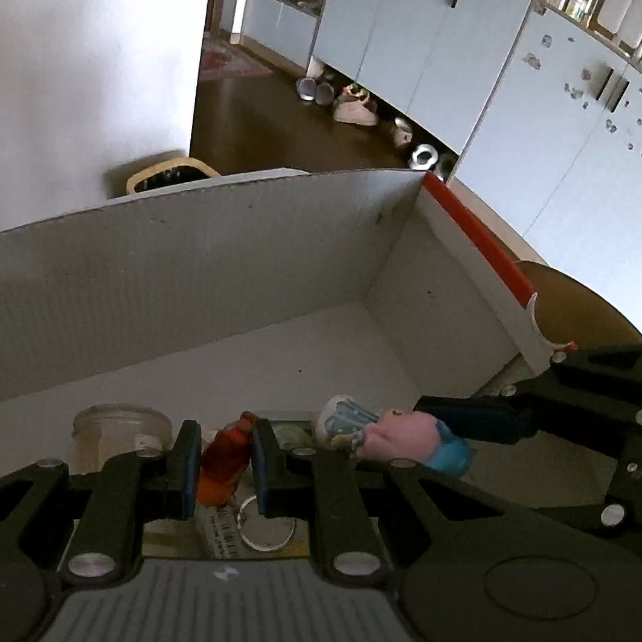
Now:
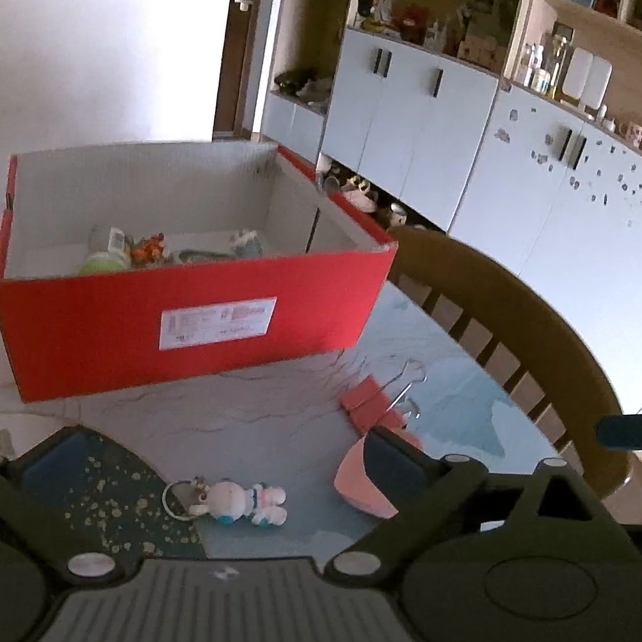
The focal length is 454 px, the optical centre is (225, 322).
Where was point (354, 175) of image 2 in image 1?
[351, 83]
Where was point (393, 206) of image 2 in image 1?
[397, 121]
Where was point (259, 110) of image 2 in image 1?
[240, 9]
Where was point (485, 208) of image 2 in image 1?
[507, 136]
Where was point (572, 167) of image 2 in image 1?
[610, 109]
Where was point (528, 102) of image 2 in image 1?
[565, 30]
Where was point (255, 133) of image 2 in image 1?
[235, 33]
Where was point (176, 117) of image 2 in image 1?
[156, 30]
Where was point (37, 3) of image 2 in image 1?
out of view
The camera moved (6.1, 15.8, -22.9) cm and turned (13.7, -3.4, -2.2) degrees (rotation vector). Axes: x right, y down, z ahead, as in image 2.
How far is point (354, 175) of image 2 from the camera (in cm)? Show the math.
Same point in image 1: (351, 83)
Lens distortion: too large to triangulate
Depth by eye ≈ 235.2 cm
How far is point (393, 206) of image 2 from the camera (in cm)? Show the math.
Same point in image 1: (397, 121)
Lens distortion: too large to triangulate
Depth by eye ≈ 208.1 cm
